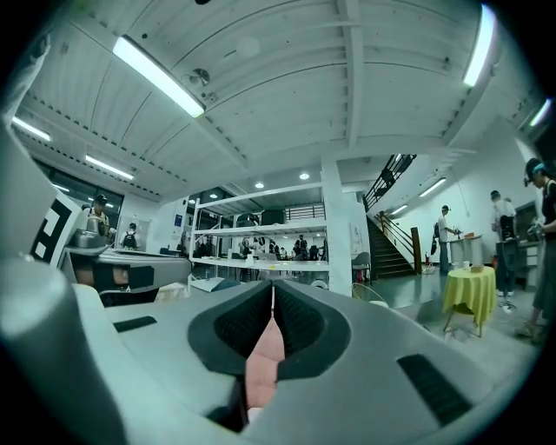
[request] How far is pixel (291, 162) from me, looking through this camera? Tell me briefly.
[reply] 2.10 meters.
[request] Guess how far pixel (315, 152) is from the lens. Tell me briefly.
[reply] Around 1.91 meters.
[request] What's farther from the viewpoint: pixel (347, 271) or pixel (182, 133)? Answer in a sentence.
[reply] Pixel (182, 133) is deeper.
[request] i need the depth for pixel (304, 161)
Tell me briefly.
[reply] Somewhere near 2.02 meters.
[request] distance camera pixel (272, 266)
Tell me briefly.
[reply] Around 1.26 meters.
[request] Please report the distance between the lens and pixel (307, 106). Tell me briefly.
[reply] Depth: 1.29 meters.
